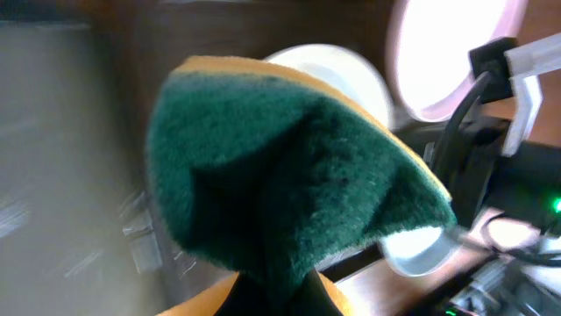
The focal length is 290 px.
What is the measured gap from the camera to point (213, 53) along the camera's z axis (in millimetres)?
203

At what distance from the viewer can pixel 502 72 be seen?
7.96 inches

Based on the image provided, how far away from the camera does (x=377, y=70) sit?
277 millimetres

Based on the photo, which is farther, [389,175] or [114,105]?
[114,105]

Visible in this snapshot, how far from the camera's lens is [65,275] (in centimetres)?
19.5

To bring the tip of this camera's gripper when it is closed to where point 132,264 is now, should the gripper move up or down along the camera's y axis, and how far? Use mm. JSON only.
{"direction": "down", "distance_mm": 47}

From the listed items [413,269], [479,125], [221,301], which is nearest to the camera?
[221,301]

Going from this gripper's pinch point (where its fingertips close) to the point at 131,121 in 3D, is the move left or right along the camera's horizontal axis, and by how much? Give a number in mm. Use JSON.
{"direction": "left", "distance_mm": 99}

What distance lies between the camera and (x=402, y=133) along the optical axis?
309 mm

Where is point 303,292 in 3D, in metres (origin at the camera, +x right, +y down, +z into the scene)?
(0.005, 0.030, 0.063)

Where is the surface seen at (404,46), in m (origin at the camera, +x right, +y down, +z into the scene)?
(0.122, -0.112, 0.281)

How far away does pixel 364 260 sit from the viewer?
353 mm

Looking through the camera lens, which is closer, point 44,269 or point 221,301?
point 221,301

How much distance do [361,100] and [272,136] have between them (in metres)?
0.21

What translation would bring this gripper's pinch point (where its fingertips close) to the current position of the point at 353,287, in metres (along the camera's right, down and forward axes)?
(0.093, 0.131, 0.266)

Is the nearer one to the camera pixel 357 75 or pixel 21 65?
pixel 21 65

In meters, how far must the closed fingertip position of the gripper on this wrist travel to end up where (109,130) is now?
0.15

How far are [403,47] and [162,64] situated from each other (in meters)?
0.23

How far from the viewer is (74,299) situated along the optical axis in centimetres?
20.3

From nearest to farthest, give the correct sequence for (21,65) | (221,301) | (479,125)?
(221,301), (21,65), (479,125)

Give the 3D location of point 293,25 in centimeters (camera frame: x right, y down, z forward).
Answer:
(0.9, -10.5, 22.4)

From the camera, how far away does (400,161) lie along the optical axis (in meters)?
0.07

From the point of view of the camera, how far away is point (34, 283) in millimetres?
188

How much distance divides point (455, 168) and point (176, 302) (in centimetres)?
25.4

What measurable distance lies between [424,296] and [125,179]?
48.2 centimetres

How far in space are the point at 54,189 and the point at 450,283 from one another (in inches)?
22.68

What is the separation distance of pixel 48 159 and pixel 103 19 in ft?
0.30
